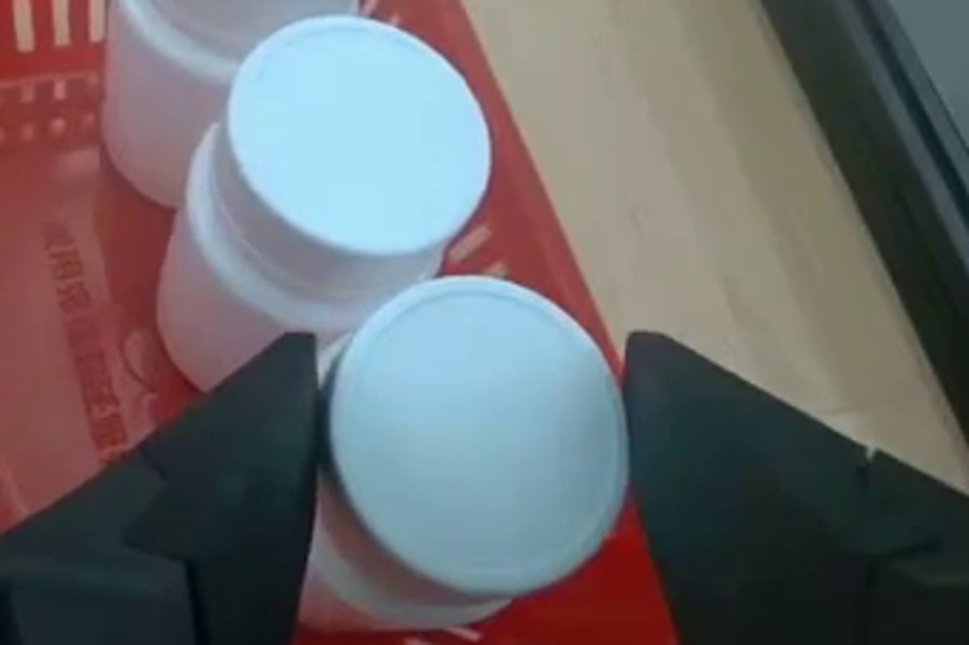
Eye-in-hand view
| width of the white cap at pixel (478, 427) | 3.2 centimeters. |
